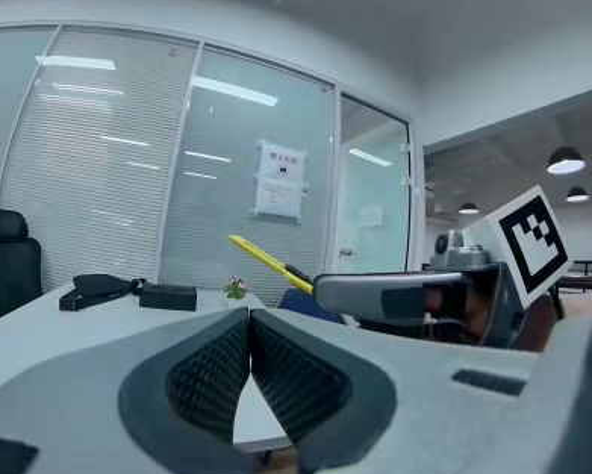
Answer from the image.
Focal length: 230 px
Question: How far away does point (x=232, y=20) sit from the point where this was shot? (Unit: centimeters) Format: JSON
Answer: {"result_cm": 116.9}

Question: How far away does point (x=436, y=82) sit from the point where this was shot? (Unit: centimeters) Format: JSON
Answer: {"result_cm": 185.5}

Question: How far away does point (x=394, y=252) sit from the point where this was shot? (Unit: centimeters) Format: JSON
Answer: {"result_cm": 195.4}

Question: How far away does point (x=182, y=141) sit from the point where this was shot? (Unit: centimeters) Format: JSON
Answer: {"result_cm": 110.8}

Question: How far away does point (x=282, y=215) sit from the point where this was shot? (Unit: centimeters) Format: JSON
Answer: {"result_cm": 141.2}

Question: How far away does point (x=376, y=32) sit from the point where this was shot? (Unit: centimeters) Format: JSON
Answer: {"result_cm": 179.0}

